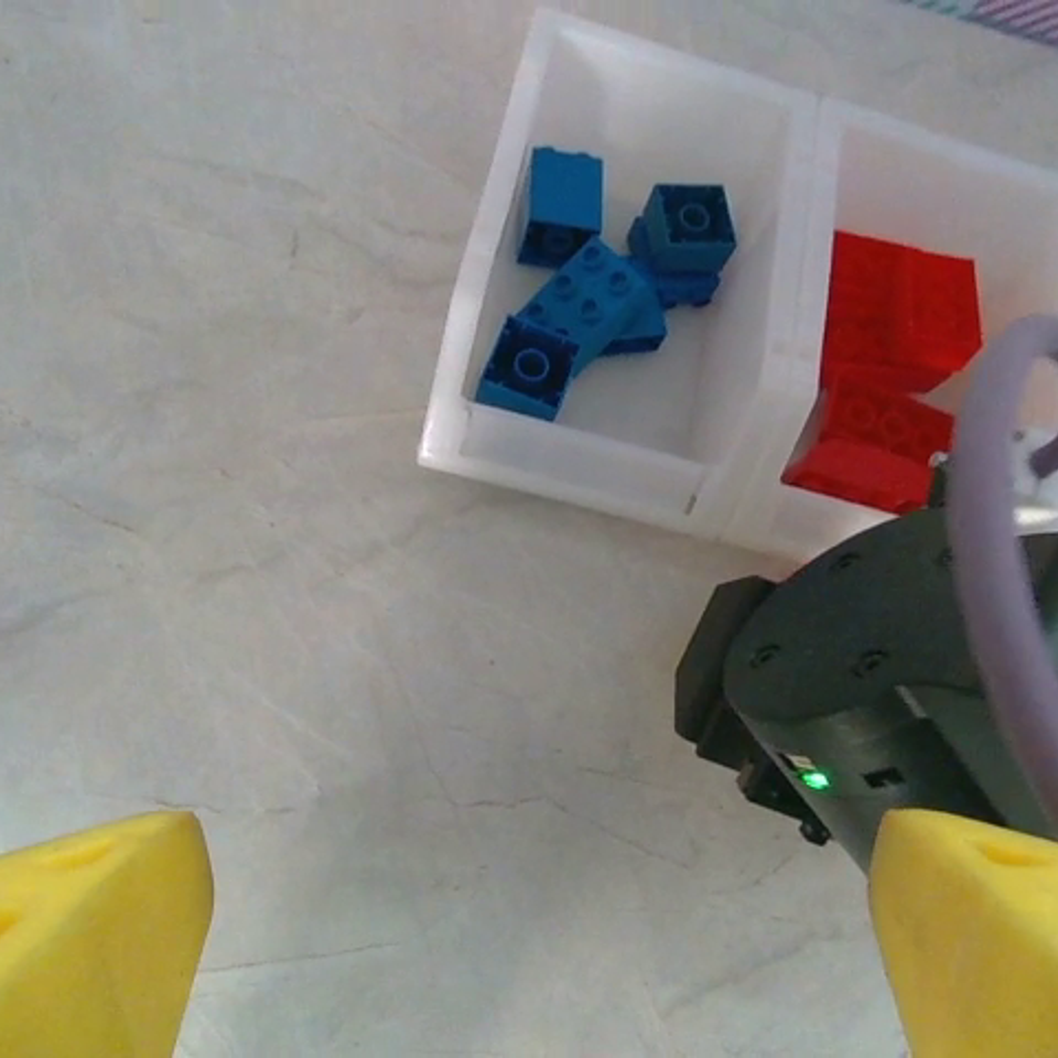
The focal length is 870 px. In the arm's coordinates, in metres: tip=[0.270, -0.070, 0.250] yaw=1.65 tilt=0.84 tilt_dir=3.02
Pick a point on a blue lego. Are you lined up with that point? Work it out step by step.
Blue lego: pixel (525, 380)
Going straight down, the gripper lands at: (398, 859)
Offset right in the picture ≈ 0.036 m
Offset up in the picture ≈ 0.168 m
Picture right, in the arm's axes = (cos(yaw), sin(yaw)) = (cos(1.65), sin(1.65)) = (-0.079, 0.997)
Picture up, in the arm's axes = (-sin(yaw), cos(yaw)) = (-0.997, -0.079)
Move = offset right × picture right + offset up × picture up = 0.036 × (-0.079, 0.997) + 0.168 × (-0.997, -0.079) = (-0.170, 0.023) m
Goal = tip + move = (0.270, -0.070) + (-0.170, 0.023) = (0.100, -0.047) m
Distance to move = √((-0.170)² + 0.023²) = 0.172 m
Lined up (within 0.02 m)? 0.172 ≥ 0.02, so no
